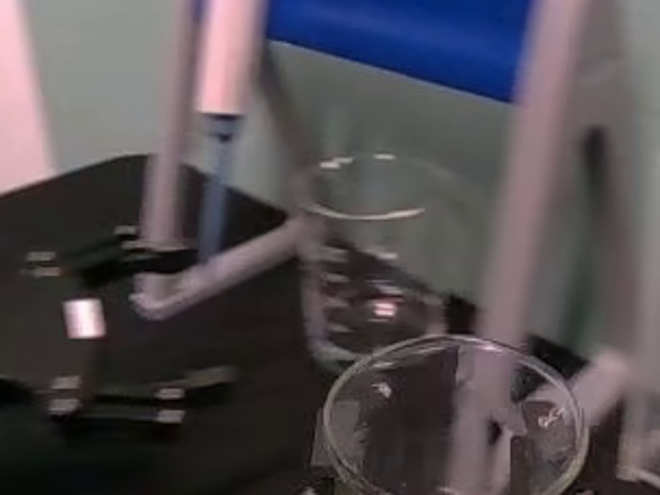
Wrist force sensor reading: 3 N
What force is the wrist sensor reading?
3 N
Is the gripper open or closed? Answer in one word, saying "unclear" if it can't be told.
Unclear
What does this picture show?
A blurry view of clear glass vessels on a black surface, with pale bars, a white and blue tube-like object and a blue panel around them.
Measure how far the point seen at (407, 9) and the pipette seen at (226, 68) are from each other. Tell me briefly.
I'd say 12.3 cm.
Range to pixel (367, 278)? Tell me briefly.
Approximately 50.7 cm.
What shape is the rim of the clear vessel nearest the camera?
Round
